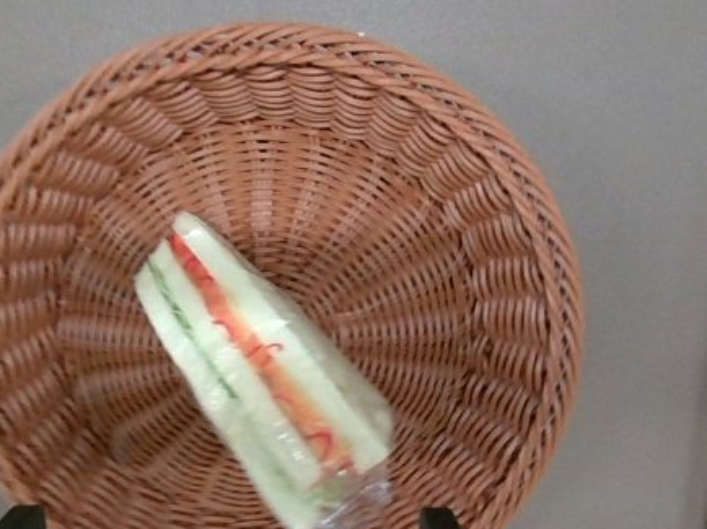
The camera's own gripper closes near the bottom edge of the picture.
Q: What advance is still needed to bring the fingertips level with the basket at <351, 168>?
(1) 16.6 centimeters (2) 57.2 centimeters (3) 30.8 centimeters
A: (1)
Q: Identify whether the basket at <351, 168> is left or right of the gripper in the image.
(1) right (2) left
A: (1)
